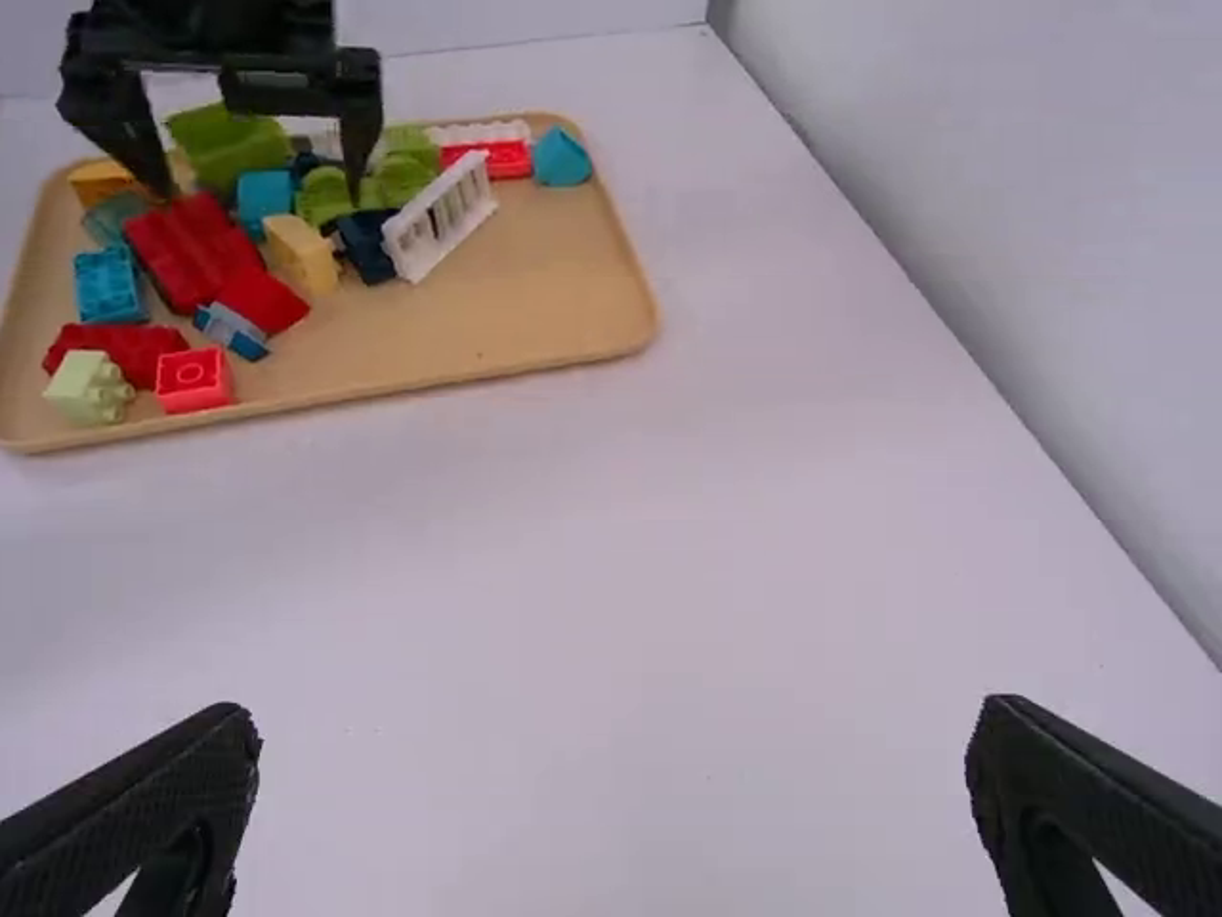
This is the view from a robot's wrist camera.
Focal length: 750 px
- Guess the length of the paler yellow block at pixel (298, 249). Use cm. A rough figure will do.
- Approximately 6 cm.
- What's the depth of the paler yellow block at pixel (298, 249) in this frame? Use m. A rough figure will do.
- The camera is 0.45 m from the paler yellow block at pixel (298, 249).
